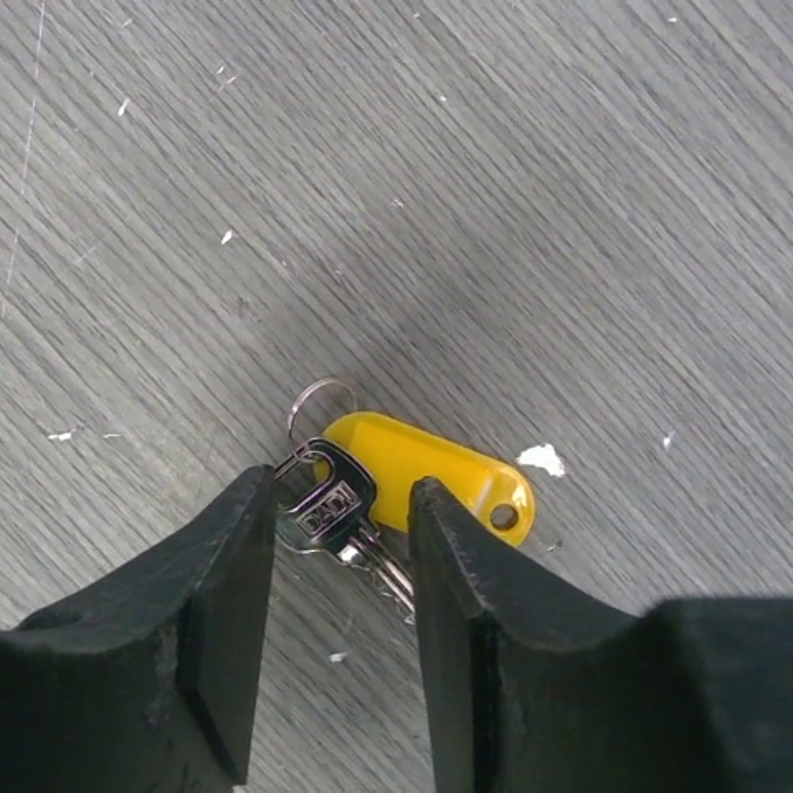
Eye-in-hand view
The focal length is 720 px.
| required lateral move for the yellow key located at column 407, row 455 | right |
